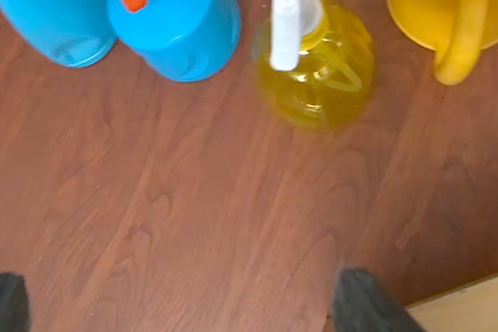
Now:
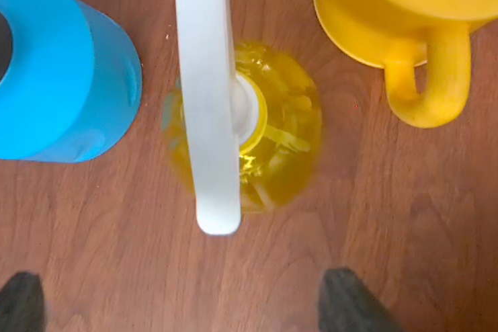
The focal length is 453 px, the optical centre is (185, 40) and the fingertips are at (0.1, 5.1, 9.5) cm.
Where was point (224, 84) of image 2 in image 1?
out of view
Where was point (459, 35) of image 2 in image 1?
[477, 0]
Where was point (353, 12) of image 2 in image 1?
out of view
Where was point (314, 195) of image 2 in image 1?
[363, 139]
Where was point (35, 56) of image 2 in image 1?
out of view
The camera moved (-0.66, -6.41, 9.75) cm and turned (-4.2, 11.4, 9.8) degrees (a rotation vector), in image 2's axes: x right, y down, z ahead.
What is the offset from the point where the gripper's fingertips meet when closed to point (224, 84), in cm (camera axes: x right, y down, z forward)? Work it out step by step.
In image 1: out of view, so can't triangulate
Estimated depth ≈ 13.7 cm
Right of the camera = (x - centre x) × depth / focal length = (224 - 185) × 13.7 / 453 = 1.2 cm
Down from the camera = (y - centre y) × depth / focal length = (84 - 40) × 13.7 / 453 = 1.3 cm
Offset = (right, down, depth) - fingertips = (1.2, 1.3, 13.7) - (0.1, 5.1, 9.5) = (1.1, -3.8, 4.2) cm
Between the fingers? no
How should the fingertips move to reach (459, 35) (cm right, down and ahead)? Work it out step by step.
In image 1: (477, 0)
Lens distortion: small
Without the rotation = (477, 0) rotated by (4.2, -11.4, -9.8) degrees = (353, -66)
Parallax in x = 353 - 459 = -106 px
Pixels from centre = 353 - 185 = 168 px
Depth = (focal length × move right - pixels from centre × move ahead) / parallax = (453 × (-0.66) - 168 × 9.75) / (-106) = (-298.98 - 1638) / (-106) = -1936.98 / (-106) = 18.3 cm
Right of the camera = (x - centre x) × depth / focal length = (459 - 185) × 18.3 / 453 = 11.1 cm
Down from the camera = (y - centre y) × depth / focal length = (35 - 40) × 18.3 / 453 = -0.2 cm
Offset = (right, down, depth) - fingertips = (11.1, -0.2, 18.3) - (0.1, 5.1, 9.5) = (11.0, -5.3, 8.8) cm
Between the fingers? no
